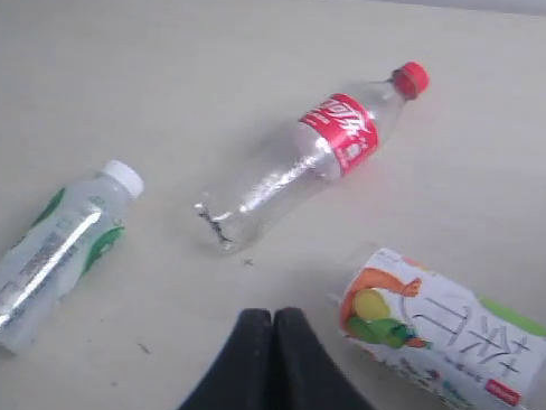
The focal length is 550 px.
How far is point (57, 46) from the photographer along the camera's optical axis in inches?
29.04

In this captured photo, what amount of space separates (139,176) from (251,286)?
173mm

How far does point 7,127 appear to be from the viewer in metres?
0.646

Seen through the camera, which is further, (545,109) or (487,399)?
(545,109)

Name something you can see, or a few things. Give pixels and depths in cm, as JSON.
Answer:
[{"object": "fruit-picture bottle", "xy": [451, 355], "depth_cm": 31.2}, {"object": "white-green bottle", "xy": [45, 255], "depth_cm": 43.4}]

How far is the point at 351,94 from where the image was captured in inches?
18.62

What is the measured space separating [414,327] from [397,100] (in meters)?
0.236

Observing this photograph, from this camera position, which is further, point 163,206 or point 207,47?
point 207,47

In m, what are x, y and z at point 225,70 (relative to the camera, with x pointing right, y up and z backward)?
(-0.055, 0.155, -0.631)

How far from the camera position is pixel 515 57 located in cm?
54.5

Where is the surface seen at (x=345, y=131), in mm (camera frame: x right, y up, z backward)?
(60, 61, -455)

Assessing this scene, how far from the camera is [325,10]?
665 millimetres

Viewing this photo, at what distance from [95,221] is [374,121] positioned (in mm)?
247

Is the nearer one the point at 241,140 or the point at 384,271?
the point at 384,271

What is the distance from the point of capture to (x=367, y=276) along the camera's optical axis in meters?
0.352

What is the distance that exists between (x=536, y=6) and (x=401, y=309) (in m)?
0.414

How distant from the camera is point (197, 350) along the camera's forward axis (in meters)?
0.417

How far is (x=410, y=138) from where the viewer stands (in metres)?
0.506
